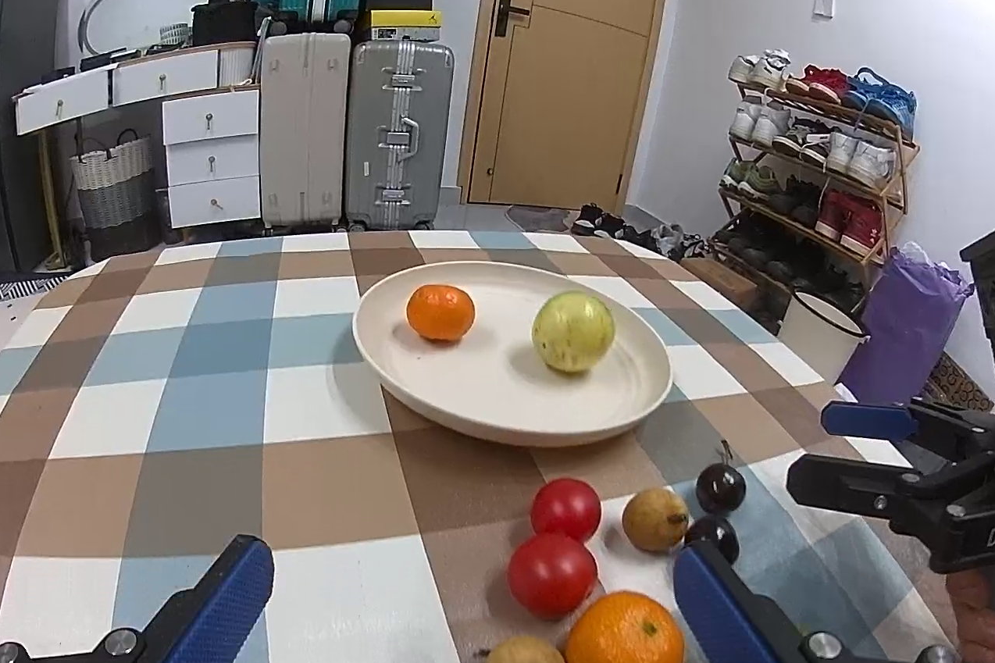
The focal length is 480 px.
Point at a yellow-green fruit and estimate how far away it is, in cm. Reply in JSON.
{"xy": [574, 328], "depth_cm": 27.3}
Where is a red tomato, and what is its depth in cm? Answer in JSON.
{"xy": [553, 572], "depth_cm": 15.9}
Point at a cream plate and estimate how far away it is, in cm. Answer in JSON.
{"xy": [487, 385], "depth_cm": 28.0}
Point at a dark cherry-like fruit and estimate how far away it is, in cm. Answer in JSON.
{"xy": [709, 525], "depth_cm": 18.8}
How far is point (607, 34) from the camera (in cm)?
168.0
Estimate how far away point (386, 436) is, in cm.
23.7
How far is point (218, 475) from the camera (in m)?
0.200
